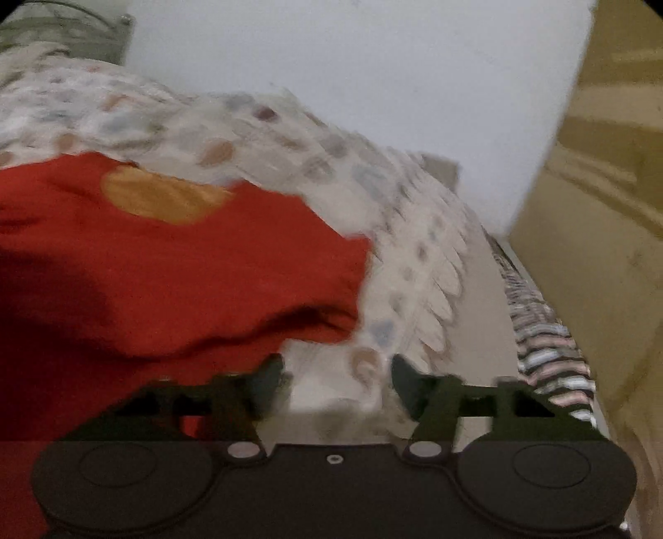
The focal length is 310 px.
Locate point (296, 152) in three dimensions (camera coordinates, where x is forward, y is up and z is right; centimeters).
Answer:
(44.0, 20.3, -6.0)

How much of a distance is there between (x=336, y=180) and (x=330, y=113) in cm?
92.1

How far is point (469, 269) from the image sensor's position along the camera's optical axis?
15.22 inches

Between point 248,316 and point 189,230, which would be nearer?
point 248,316

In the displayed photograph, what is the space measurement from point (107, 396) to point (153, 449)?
0.114 meters

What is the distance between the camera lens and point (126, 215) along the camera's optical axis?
0.786 feet

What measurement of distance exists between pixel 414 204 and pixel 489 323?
0.211 metres

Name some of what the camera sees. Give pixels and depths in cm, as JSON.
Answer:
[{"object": "striped cloth", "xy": [547, 357], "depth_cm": 35.2}]

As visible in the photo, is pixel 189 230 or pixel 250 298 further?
pixel 189 230

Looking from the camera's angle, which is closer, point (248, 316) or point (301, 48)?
point (248, 316)

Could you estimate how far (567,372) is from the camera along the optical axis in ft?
1.055

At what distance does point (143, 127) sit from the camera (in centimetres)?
40.1

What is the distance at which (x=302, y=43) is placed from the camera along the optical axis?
39.90 inches

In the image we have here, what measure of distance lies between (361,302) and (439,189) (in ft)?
1.215

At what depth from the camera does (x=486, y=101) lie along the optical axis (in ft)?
3.205

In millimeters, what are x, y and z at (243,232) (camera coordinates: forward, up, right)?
(274, 49, -84)

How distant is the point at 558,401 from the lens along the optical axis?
29.1 cm

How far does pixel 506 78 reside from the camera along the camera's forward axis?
2.952 ft
